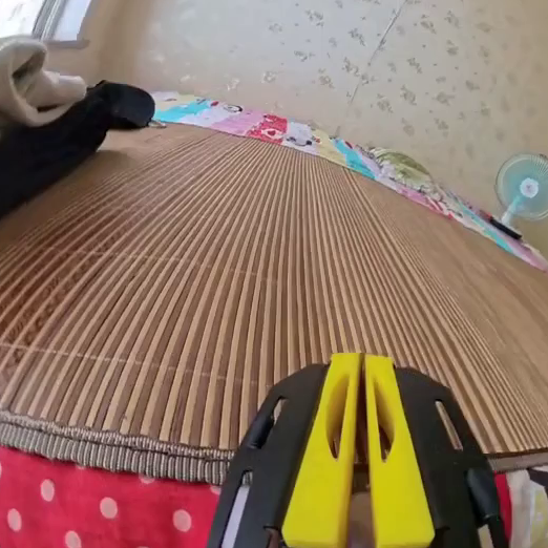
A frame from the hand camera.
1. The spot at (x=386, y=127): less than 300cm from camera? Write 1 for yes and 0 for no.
1
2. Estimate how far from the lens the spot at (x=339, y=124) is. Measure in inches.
63.8in
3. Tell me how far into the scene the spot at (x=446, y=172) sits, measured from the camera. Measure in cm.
165.6cm
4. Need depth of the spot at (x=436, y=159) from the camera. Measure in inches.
64.1in
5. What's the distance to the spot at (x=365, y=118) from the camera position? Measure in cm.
158.1cm
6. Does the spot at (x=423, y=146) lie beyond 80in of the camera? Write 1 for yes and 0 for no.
0
